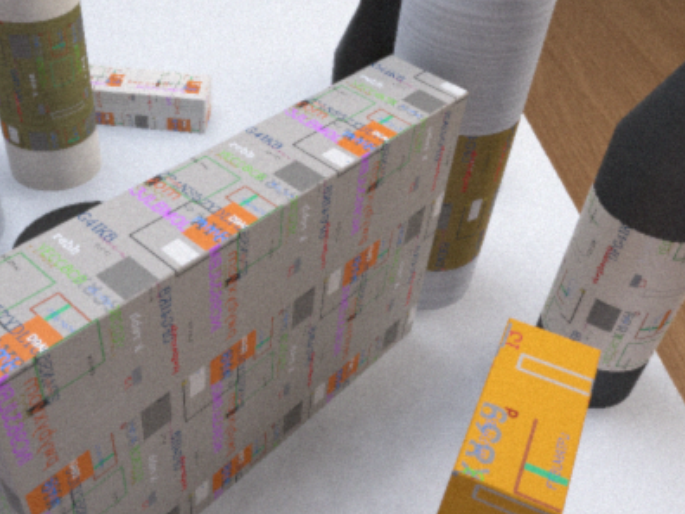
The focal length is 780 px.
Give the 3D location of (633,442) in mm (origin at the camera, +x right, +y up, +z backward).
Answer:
(190, -121, -515)

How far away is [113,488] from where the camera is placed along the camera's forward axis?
13.95 inches

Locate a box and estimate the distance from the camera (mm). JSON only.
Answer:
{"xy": [497, 501], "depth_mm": 281}

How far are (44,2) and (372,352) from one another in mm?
334

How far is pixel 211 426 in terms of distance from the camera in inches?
15.72

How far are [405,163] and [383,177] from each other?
20mm

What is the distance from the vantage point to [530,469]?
0.933ft

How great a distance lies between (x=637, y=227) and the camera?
1.423 ft

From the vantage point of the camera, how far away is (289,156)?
372 millimetres

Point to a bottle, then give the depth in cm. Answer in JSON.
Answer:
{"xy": [675, 173], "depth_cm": 40.8}

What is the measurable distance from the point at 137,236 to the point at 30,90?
1.051ft

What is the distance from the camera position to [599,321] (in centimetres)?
48.2

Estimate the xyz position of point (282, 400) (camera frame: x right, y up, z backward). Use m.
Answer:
(-0.035, -0.084, -0.452)

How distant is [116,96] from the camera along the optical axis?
697mm

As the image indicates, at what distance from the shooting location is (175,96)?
69.9 centimetres
